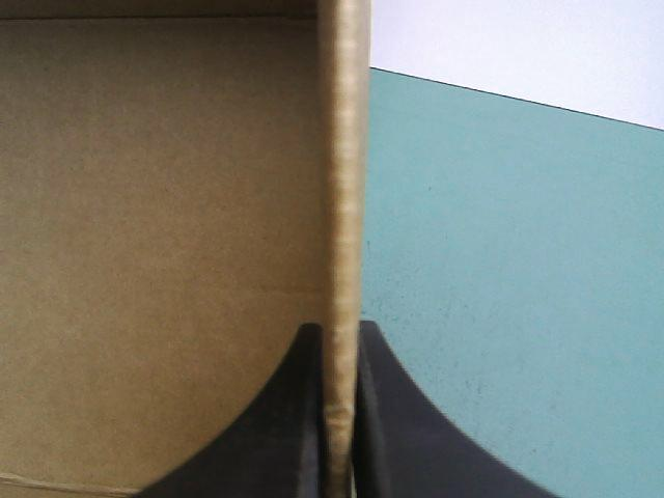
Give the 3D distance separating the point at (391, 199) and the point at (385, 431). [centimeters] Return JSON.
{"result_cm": 45.2}
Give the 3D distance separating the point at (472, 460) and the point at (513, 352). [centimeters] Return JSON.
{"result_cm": 41.7}
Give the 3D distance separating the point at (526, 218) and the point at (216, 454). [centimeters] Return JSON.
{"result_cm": 49.1}
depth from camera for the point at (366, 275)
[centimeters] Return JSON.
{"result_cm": 48.3}
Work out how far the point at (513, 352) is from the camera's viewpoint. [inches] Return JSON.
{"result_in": 17.8}
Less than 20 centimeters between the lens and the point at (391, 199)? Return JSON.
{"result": false}
